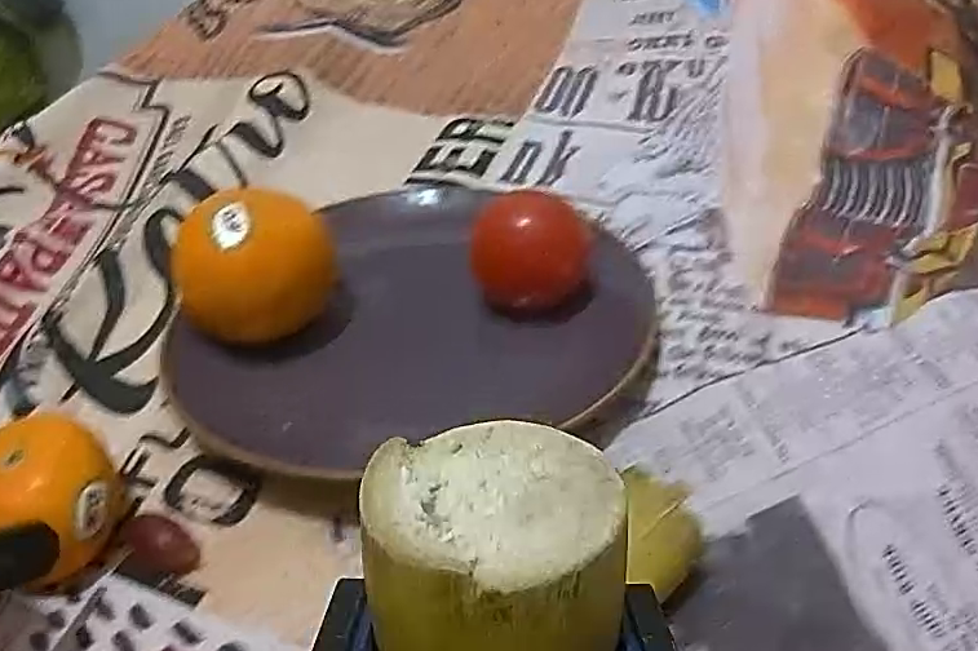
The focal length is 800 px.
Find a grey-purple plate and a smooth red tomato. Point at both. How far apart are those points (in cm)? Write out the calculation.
Grey-purple plate: pixel (406, 354), depth ≈ 30.9 cm
Smooth red tomato: pixel (527, 248), depth ≈ 29.7 cm
Gap across the image ≈ 6.1 cm
Depth gap = 30.9 - 29.7 = 1.2 cm
Distance = √(gap across the image² + depth gap²) = √(6.1² + 1.2²) = 6.2 cm
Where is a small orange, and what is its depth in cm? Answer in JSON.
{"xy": [255, 260], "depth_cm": 28.1}
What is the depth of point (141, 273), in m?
0.371
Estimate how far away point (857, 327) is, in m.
0.287
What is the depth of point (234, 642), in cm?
22.8
